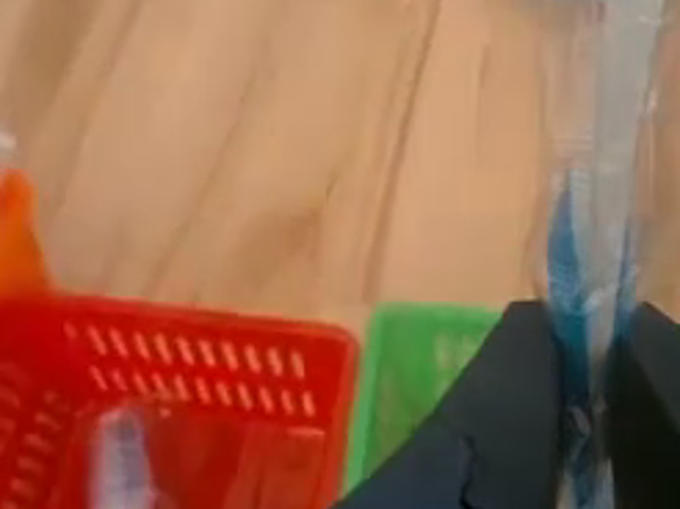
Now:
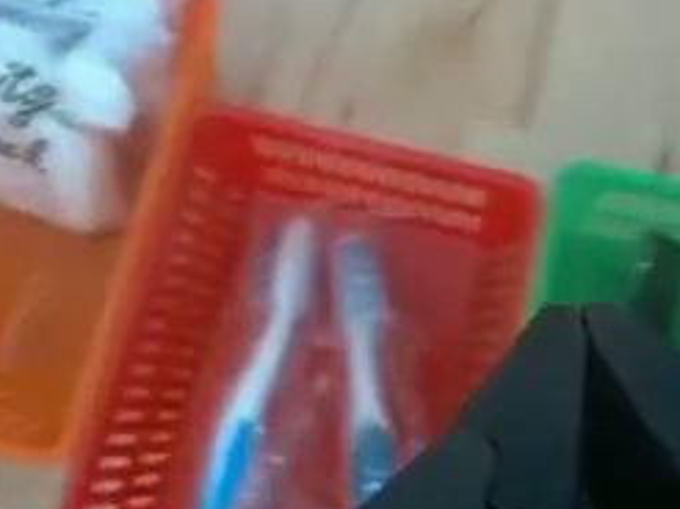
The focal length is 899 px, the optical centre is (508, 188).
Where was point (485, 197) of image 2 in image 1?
[302, 360]
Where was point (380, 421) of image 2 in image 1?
out of view
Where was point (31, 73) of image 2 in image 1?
out of view
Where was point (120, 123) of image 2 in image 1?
out of view
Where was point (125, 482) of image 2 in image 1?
out of view
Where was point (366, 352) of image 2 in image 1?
out of view
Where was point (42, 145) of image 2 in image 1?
out of view
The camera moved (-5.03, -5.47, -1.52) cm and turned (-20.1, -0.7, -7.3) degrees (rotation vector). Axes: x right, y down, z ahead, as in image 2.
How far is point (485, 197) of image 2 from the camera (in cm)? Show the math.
In image 1: (302, 360)
Lens distortion: small
Without the rotation = (302, 360) rotated by (20.1, 0.7, 7.3) degrees = (314, 15)
Parallax in y = 15 − 197 = -182 px
Pixels from centre = 15 − 188 = -173 px
Depth = (focal length × move down − pixels from centre × move ahead) / parallax = (899 × (-5.47) − (-173) × (-1.52)) / (-182) = (-4917.53 − 262.96) / (-182) = -5180.49 / (-182) = 28.5 cm
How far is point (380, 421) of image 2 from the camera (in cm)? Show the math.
In image 1: out of view, so can't triangulate
Estimated depth ≈ 28.2 cm
